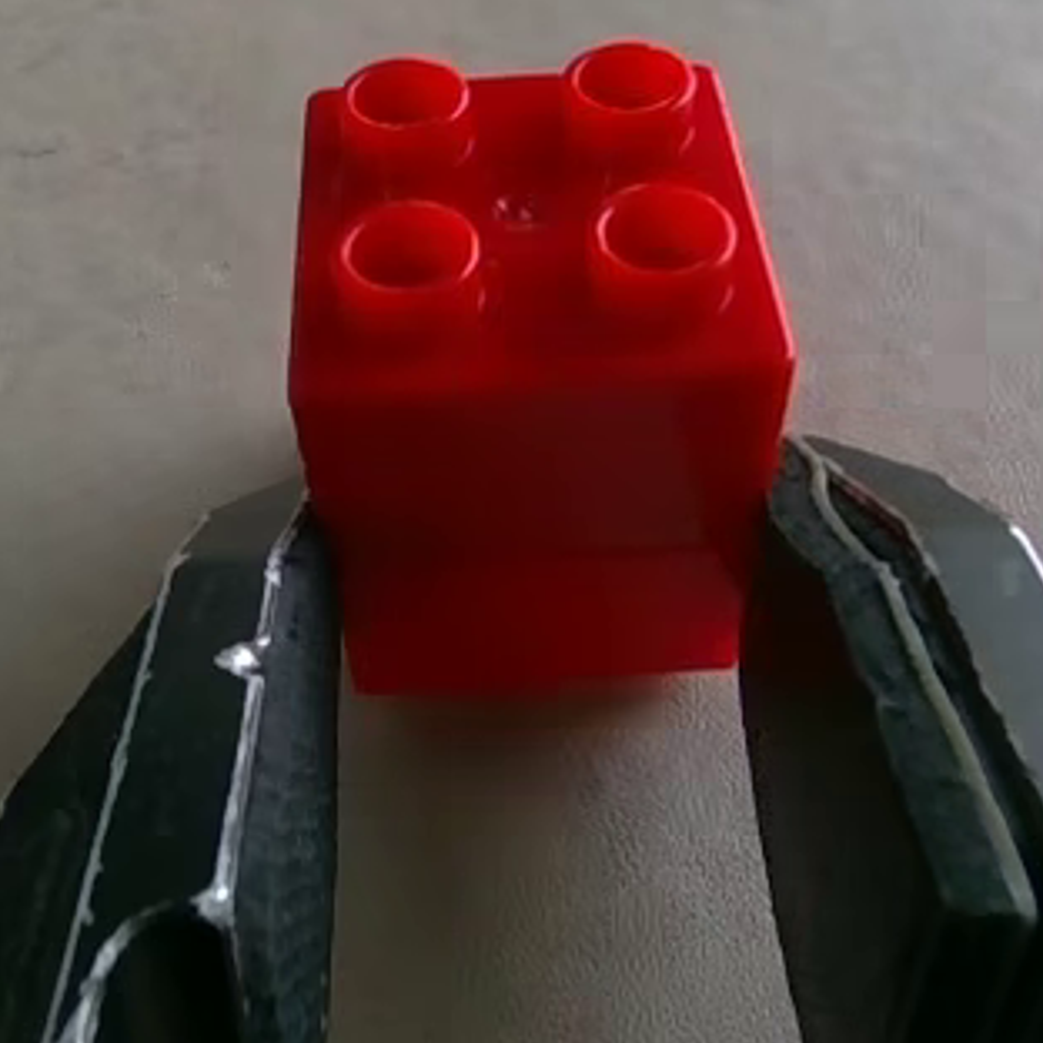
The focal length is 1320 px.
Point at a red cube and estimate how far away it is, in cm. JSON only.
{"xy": [536, 345], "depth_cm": 8.2}
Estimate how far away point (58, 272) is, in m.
0.137
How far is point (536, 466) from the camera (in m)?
0.085
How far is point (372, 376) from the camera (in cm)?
8.2
